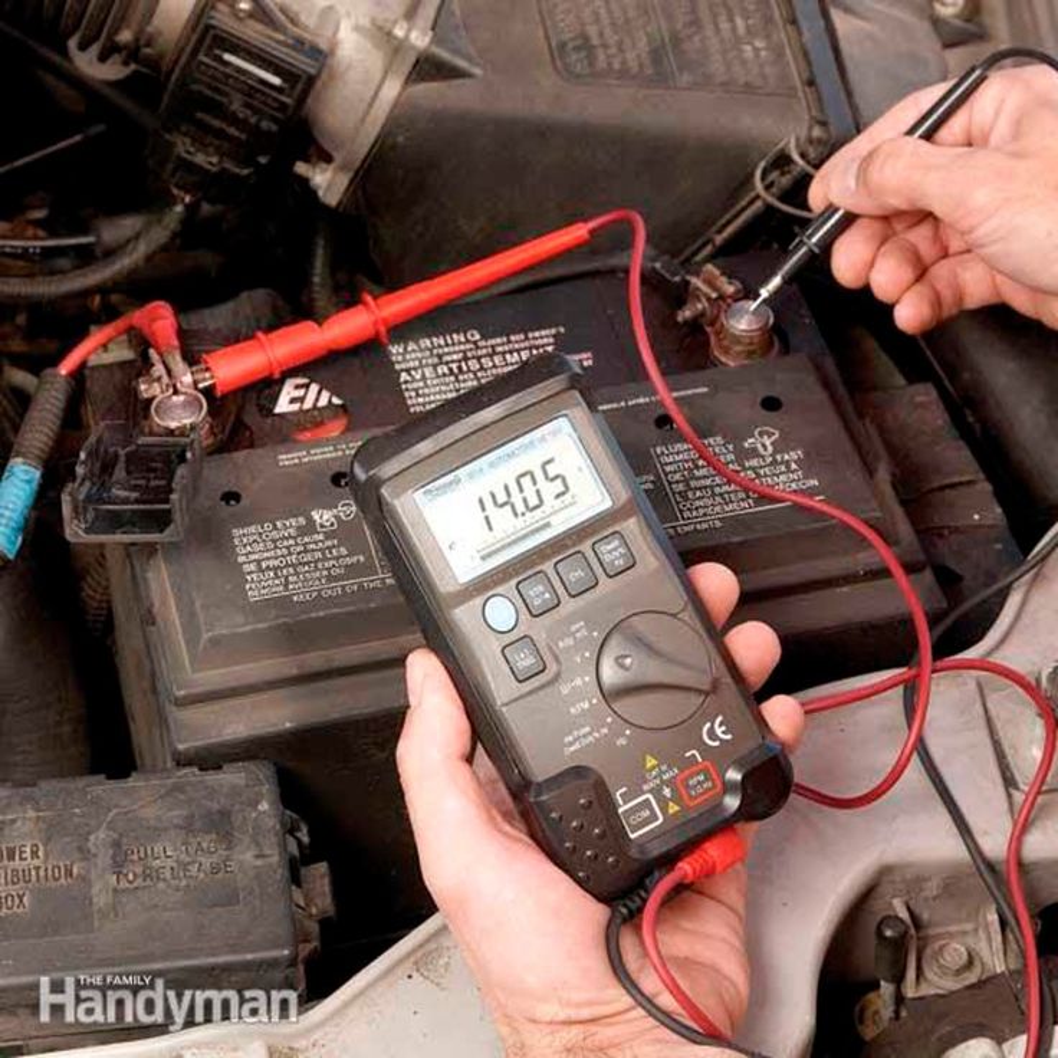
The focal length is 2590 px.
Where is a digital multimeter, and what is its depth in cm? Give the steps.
Pixel: (568, 628)
Endpoints: (447, 404), (689, 844)
Size in pixels = sqrt((689 - 447)^2 + (844 - 404)^2) = 502 px
Physical size ≈ 15.8 cm
Depth = focal length * physical size / size in pixels = 2590 * 15.8 / 502 = 81.5 cm
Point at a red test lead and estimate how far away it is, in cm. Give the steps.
Pixel: (375, 315)
Endpoints: (206, 381), (591, 232)
Size in pixels = sqrt((591 - 206)^2 + (381 - 232)^2) = 413 px
Physical size ≈ 15.1 cm
Depth = focal length * physical size / size in pixels = 2590 * 15.1 / 413 = 94.7 cm
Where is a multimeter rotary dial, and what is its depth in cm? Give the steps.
Pixel: (656, 670)
Endpoints: (610, 631), (699, 707)
Size in pixels = sqrt((699 - 610)^2 + (707 - 631)^2) = 117 px
Physical size ≈ 3.7 cm
Depth = focal length * physical size / size in pixels = 2590 * 3.7 / 117 = 81.9 cm
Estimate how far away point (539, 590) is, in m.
0.82
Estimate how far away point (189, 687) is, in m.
0.86
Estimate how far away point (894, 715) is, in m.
0.88
